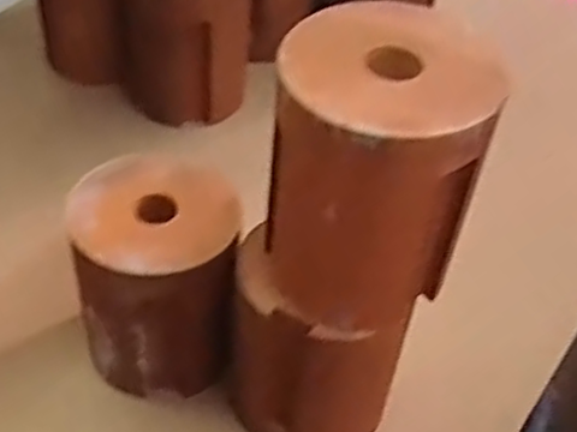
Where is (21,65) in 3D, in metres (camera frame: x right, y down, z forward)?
(-0.192, -0.106, 0.613)

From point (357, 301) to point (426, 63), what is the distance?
0.096 metres

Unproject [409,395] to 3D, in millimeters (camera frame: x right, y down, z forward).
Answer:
(114, 171, 796)

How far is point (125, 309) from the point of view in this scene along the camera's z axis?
0.379 m

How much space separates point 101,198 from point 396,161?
0.161m

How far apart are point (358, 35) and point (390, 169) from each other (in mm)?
53

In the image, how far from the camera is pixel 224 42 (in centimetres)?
55.3

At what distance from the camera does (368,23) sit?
317mm

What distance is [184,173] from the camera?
16.08 inches

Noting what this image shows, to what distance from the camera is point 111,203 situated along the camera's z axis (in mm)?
392

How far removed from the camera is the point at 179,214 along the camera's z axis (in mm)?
389

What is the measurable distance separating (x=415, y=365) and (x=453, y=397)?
45mm

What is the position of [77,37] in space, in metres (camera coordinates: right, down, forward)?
(-0.142, -0.118, 0.578)

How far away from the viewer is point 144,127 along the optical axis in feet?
1.912

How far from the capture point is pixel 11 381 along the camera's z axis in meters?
0.427

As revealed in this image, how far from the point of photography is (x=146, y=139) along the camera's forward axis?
0.575 metres
